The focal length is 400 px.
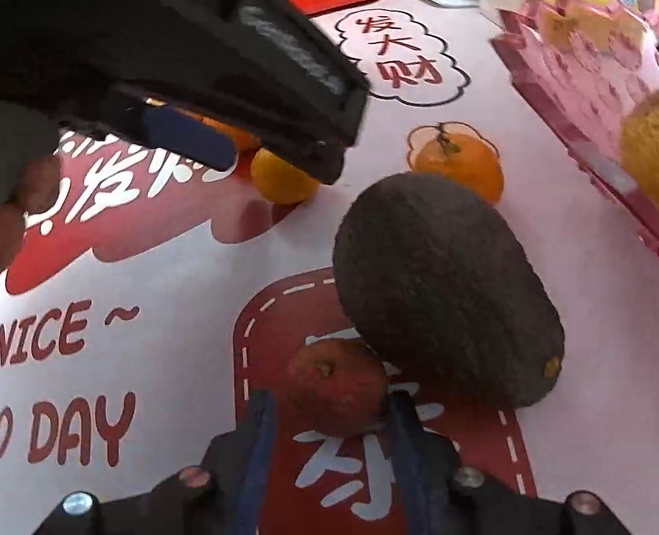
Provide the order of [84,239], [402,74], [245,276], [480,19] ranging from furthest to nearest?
1. [480,19]
2. [402,74]
3. [84,239]
4. [245,276]

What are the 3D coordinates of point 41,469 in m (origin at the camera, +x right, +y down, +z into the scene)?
(-0.135, 0.091, 0.131)

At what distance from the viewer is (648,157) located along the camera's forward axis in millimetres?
123

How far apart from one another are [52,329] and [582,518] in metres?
0.239

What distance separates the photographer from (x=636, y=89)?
17.8 centimetres

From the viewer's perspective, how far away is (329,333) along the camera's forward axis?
0.149m

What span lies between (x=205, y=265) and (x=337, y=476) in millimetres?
114

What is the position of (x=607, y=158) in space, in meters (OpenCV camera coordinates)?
(0.074, -0.031, 0.085)

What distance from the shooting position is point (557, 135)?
0.319ft

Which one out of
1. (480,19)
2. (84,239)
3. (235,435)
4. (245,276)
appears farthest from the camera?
(480,19)

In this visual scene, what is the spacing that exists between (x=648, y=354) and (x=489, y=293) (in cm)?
9.0

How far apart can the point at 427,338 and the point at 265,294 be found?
0.084m

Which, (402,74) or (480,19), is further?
(480,19)

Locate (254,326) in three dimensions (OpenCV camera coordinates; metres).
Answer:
(-0.030, 0.023, 0.157)

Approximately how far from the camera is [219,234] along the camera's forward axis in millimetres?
193

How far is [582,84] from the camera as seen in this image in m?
0.170

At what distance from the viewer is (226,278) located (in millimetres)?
175

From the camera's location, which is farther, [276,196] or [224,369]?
[276,196]

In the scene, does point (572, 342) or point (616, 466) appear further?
point (572, 342)

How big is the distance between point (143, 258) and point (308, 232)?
9.1 cm

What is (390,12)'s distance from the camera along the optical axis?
1.150 feet

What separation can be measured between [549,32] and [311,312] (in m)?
0.193

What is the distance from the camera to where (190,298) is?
17.2cm
